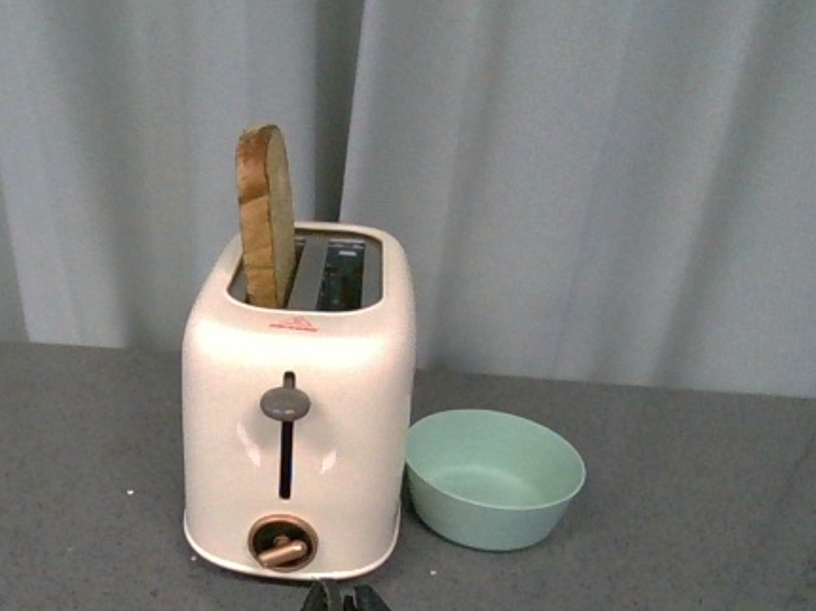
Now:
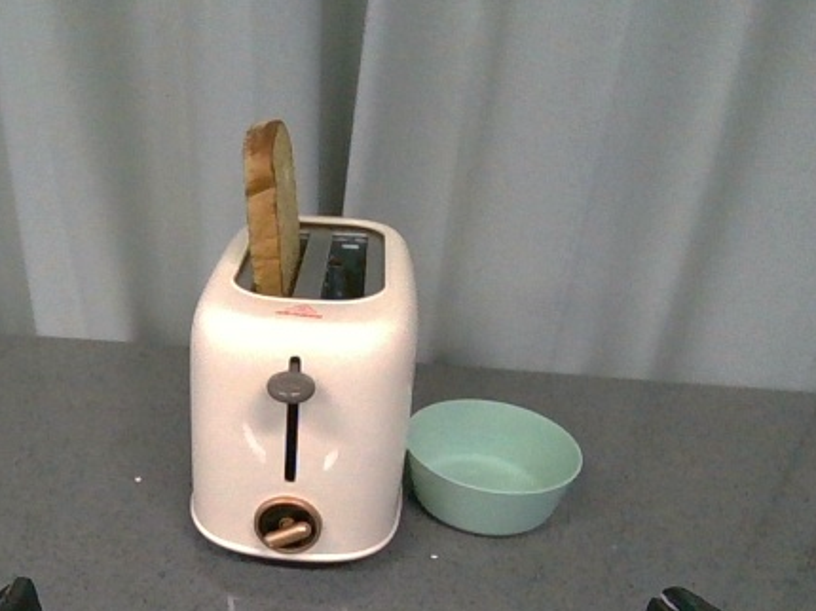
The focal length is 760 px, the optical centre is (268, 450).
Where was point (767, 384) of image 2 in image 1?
[772, 390]
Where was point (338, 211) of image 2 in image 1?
[335, 215]
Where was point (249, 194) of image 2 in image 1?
[242, 202]
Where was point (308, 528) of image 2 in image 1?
[303, 546]
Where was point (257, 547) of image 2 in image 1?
[251, 565]
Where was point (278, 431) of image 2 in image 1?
[272, 448]
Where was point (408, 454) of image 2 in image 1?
[407, 468]
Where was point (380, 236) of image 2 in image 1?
[377, 242]
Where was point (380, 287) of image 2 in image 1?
[377, 297]
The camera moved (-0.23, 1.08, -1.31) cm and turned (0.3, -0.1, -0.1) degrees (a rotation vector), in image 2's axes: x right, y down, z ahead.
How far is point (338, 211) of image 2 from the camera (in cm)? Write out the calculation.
Same point in image 1: (335, 215)
Lens distortion: small
With the camera's turn undone = (335, 215) rotated by (-0.3, 0.1, 0.1) degrees = (337, 219)
Shift in y = 219 - 211 = 8 px, too small to triangulate
Estimated depth ≈ 67.3 cm
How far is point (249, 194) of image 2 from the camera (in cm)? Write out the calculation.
Same point in image 1: (242, 202)
Lens distortion: small
With the camera's turn undone = (242, 202) rotated by (-0.3, 0.1, 0.1) degrees = (244, 206)
Shift in y = 206 - 194 = 12 px
Pixels from centre = 206 - 450 = -244 px
Depth = (focal length · move down - pixels from centre · move ahead) / shift = (760 · 1.08 - (-244) · (-1.31)) / 12 = (820.8 - 319.64) / 12 = 501.16 / 12 = 41.8 cm
